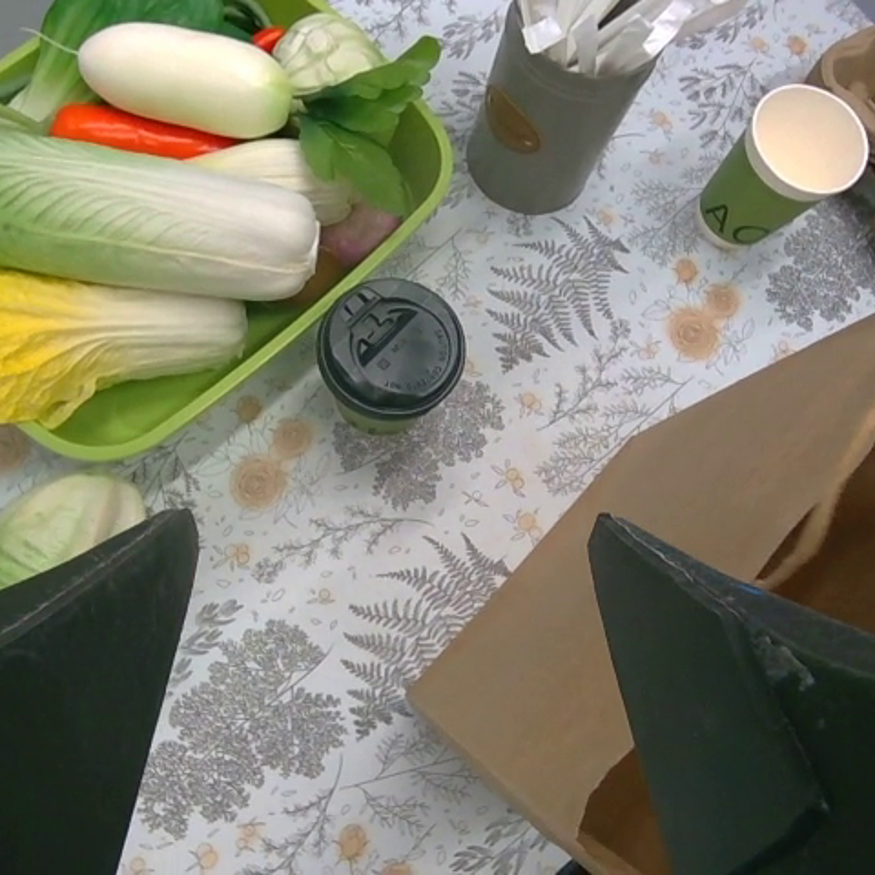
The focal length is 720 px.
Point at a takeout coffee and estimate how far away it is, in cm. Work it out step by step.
Location: (391, 352)
Edges: (328, 387), (454, 313)
Apparent size = √((454 - 328)² + (387 - 313)²) = 146 px
Real size ≈ 8.8 cm
Distance = focal length · real size / apparent size = 720 · 8.8 / 146 = 43.4 cm
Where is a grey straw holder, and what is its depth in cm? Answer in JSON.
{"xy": [560, 110], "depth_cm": 47.3}
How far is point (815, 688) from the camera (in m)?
0.070
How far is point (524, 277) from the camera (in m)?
0.576
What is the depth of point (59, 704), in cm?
9.1
